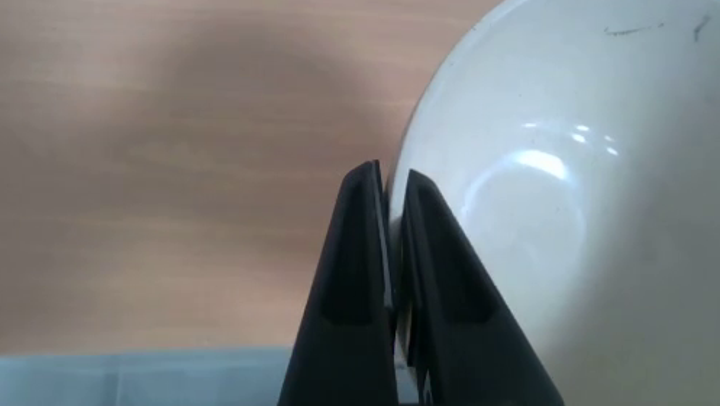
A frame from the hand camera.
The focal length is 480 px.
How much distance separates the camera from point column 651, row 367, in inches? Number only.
5.7

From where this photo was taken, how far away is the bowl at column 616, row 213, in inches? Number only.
6.3

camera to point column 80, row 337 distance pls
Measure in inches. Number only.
8.3

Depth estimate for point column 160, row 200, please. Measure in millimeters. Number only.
244

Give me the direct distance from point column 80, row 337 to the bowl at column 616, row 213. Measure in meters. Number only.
0.228

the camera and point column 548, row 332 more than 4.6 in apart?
Yes

